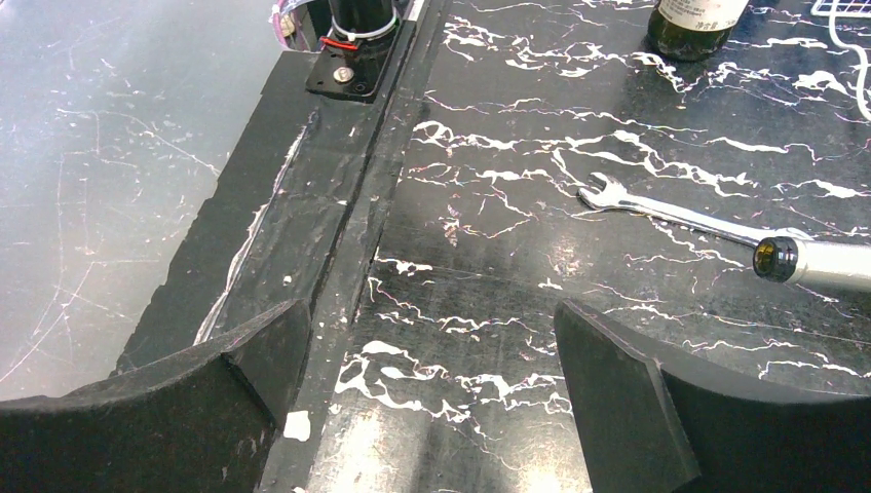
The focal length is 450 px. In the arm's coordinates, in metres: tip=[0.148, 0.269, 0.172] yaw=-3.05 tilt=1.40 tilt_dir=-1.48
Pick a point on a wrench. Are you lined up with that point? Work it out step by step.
Wrench: at (612, 199)
Spot straight below the gripper: (437, 403)
Offset right in the image ≈ 0.141 m
Offset up in the image ≈ 0.150 m
Image right, in the arm's axes = (cos(yaw), sin(yaw)) = (cos(-3.05), sin(-3.05)) = (-0.996, -0.091)
Image up, in the arm's axes = (-sin(yaw), cos(yaw)) = (0.091, -0.996)
Move = offset right × image right + offset up × image up = 0.141 × (-0.996, -0.091) + 0.150 × (0.091, -0.996) = (-0.127, -0.162) m
Goal = tip + move = (0.148, 0.269) + (-0.127, -0.162) = (0.021, 0.107) m
Length of the move = √((-0.127)² + (-0.162)²) = 0.206 m
Lined up (within 0.02 m)? 0.206 ≥ 0.02, so no
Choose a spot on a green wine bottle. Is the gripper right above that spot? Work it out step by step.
Green wine bottle: at (690, 25)
Spot straight below the gripper: (437, 403)
Offset right in the image ≈ 0.230 m
Offset up in the image ≈ 0.305 m
Image right, in the arm's axes = (cos(yaw), sin(yaw)) = (cos(-3.05), sin(-3.05)) = (-0.996, -0.091)
Image up, in the arm's axes = (-sin(yaw), cos(yaw)) = (0.091, -0.996)
Move = offset right × image right + offset up × image up = 0.230 × (-0.996, -0.091) + 0.305 × (0.091, -0.996) = (-0.201, -0.325) m
Goal = tip + move = (0.148, 0.269) + (-0.201, -0.325) = (-0.053, -0.056) m
Length of the move = √((-0.201)² + (-0.325)²) = 0.382 m
Lined up (within 0.02 m)? 0.382 ≥ 0.02, so no
